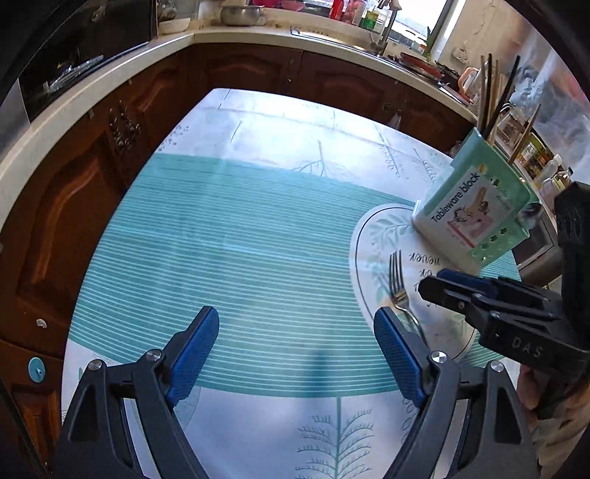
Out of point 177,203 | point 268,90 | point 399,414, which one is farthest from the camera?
point 268,90

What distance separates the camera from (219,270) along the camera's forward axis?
0.183 m

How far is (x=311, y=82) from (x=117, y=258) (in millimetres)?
763

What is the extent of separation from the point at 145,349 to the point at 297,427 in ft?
0.426

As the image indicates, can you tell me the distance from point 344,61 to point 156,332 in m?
0.832

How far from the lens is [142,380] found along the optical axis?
0.185 feet

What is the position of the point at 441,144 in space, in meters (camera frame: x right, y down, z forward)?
(0.680, -0.478, 0.797)

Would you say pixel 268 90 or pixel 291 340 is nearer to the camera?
pixel 291 340

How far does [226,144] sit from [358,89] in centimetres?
64.3

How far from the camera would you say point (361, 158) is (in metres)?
0.317

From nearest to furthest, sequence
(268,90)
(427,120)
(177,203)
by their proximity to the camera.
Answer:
1. (177,203)
2. (268,90)
3. (427,120)

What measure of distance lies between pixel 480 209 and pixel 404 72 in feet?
2.318

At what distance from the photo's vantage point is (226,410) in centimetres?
12.8

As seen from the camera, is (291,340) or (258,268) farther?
(258,268)

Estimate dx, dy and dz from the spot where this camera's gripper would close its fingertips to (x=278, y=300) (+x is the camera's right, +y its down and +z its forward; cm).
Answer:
(-1.2, 0.7, 5.1)

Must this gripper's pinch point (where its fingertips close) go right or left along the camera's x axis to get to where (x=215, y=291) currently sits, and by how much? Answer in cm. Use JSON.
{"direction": "left", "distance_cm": 6.3}

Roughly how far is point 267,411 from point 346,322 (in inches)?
3.88

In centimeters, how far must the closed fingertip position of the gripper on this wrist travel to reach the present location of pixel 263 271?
6.8

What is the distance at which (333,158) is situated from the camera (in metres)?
0.297

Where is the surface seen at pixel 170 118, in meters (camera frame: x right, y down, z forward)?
(-0.375, -0.399, 0.533)

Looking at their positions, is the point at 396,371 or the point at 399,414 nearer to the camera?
the point at 396,371

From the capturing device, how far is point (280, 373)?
151 mm

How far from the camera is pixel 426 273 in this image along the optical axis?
23.2cm

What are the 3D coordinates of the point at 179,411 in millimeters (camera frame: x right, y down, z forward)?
(-83, 119, 118)

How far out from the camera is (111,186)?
34.6cm

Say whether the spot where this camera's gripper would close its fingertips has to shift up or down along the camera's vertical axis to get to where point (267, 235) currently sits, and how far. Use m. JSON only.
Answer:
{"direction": "up", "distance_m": 0.047}

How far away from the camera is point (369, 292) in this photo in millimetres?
203
